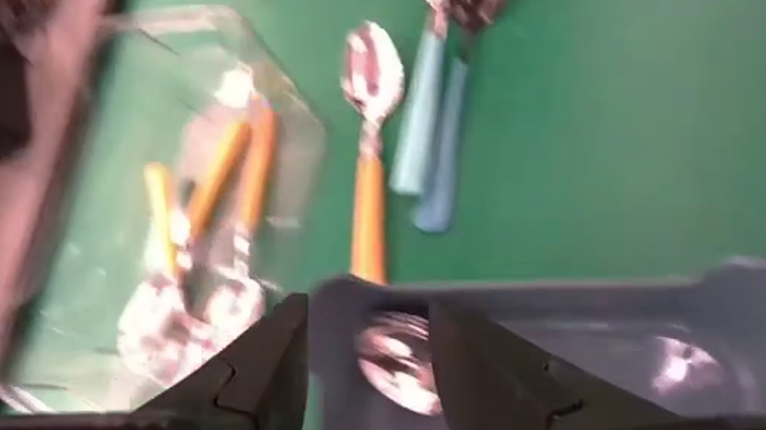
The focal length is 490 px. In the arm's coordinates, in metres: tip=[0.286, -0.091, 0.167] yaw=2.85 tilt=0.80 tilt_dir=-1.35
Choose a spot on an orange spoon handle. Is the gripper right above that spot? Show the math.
Orange spoon handle: pixel (233, 142)
Where the gripper would land: (494, 358)
Error right in the picture ≈ -0.180 m
Error up in the picture ≈ 0.172 m
Picture right, in the arm's axes = (cos(yaw), sin(yaw)) = (cos(2.85), sin(2.85)) = (-0.958, 0.287)
Picture up, in the arm's axes = (-sin(yaw), cos(yaw)) = (-0.287, -0.958)
Move = error right · picture right + error up · picture up = -0.180 · (-0.958, 0.287) + 0.172 · (-0.287, -0.958) = (0.123, -0.216) m
New position = tip + move = (0.286, -0.091) + (0.123, -0.216) = (0.409, -0.307) m
Distance to move = √(0.123² + (-0.216)²) = 0.249 m
Lined up (within 0.02 m)? 0.249 ≥ 0.02, so no
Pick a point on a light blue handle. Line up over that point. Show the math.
Light blue handle: pixel (435, 208)
Where the gripper would land: (494, 358)
Error right in the picture ≈ -0.024 m
Error up in the picture ≈ 0.089 m
Picture right, in the arm's axes = (cos(yaw), sin(yaw)) = (cos(2.85), sin(2.85)) = (-0.958, 0.287)
Picture up, in the arm's axes = (-sin(yaw), cos(yaw)) = (-0.287, -0.958)
Move = error right · picture right + error up · picture up = -0.024 · (-0.958, 0.287) + 0.089 · (-0.287, -0.958) = (-0.003, -0.092) m
New position = tip + move = (0.286, -0.091) + (-0.003, -0.092) = (0.283, -0.183) m
Distance to move = √((-0.003)² + (-0.092)²) = 0.092 m
Lined up before the move (within 0.02 m)? 0.092 ≥ 0.02, so no
